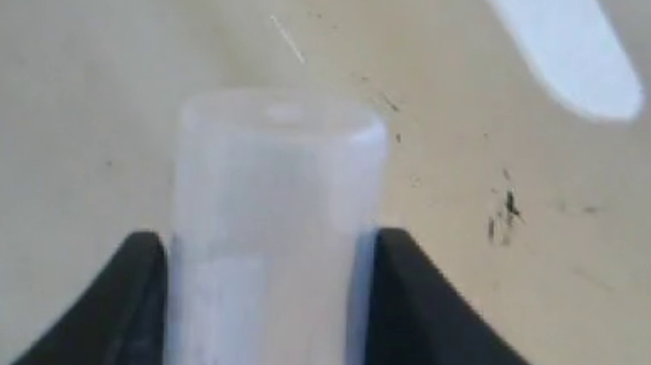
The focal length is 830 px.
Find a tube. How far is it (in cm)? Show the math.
Position in the image: (279, 169)
Edges: (169, 296), (366, 312)
Size in the image = sqrt((366 - 169)**2 + (312 - 296)**2) = 198 px
Real size ~ 2.7 cm
Depth = focal length * real size / size in the image = 830 * 2.7 / 198 = 11.3 cm
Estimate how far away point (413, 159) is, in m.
0.237
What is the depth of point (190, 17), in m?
0.236
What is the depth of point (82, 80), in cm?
22.7
